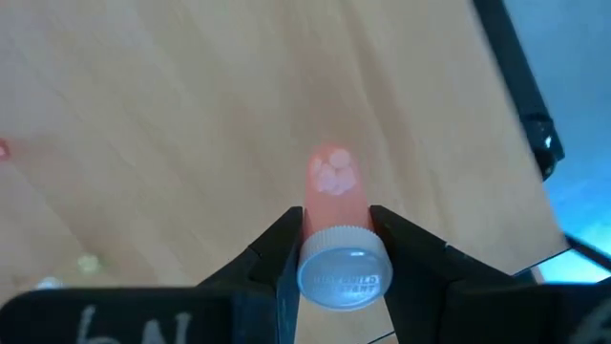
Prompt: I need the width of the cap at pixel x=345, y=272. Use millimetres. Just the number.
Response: 25

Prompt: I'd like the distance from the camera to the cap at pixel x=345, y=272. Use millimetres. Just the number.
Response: 83

